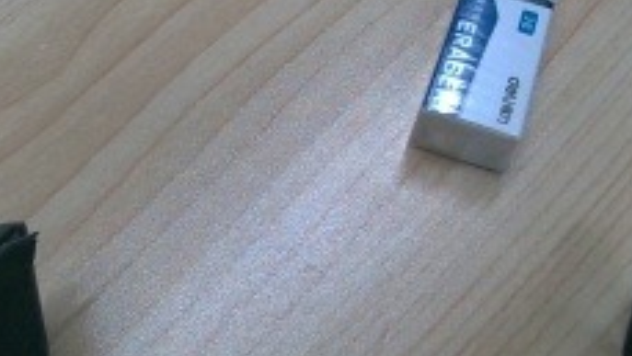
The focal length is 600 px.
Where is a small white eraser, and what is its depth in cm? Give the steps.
Location: (476, 109)
Edge pixels: (444, 43), (536, 74)
Size in the image = √((536 - 444)² + (74 - 43)²) = 97 px
Actual size ≈ 1.7 cm
Distance from the camera = focal length × actual size / size in the image = 600 × 1.7 / 97 = 10.5 cm
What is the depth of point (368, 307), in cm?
10.0
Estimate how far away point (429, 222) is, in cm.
10.6
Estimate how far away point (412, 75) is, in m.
0.118
